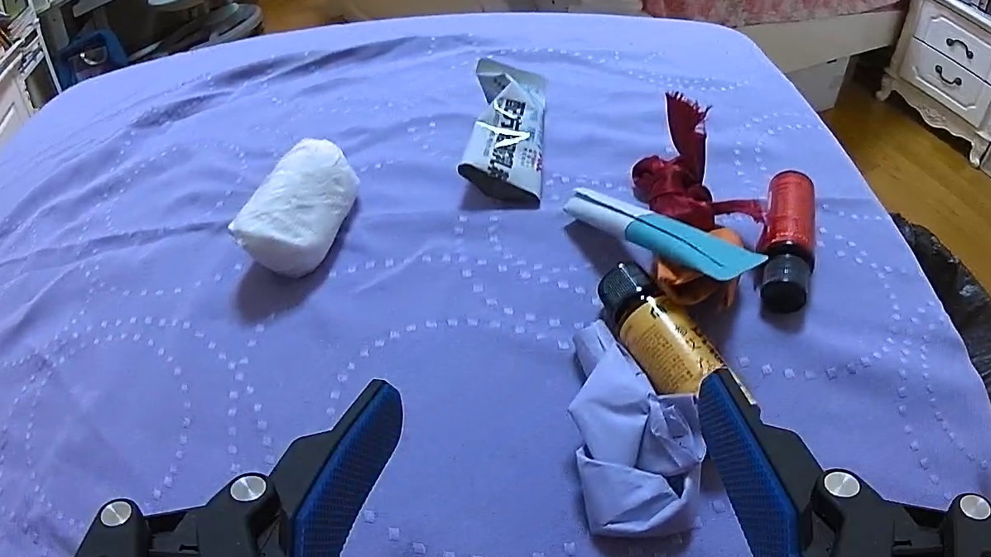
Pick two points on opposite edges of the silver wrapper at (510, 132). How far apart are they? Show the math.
True size ≈ 3.4 cm
Edges: (474, 126), (543, 138)
Size in the image = √((543 − 474)² + (138 − 126)²) = 70 px
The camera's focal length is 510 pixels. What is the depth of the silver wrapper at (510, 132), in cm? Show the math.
Distance = focal length × true size ÷ size in the image = 510 × 3.4 ÷ 70 = 24.8 cm
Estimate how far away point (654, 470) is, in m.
0.13
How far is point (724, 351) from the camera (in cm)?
17.3
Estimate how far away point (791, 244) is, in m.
0.18
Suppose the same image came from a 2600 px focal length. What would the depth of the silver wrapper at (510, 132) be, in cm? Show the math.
Distance = focal length × true size ÷ size in the image = 2600 × 3.4 ÷ 70 = 126.3 cm
